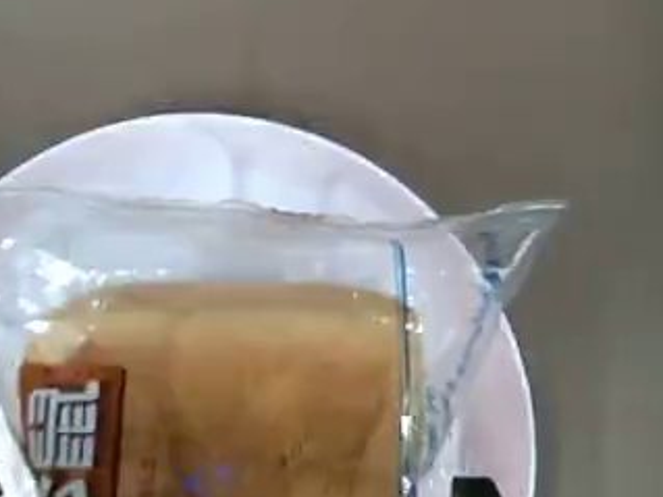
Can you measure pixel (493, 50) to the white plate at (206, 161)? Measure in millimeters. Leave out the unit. 93
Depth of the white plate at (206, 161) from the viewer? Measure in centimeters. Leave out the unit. 23.2
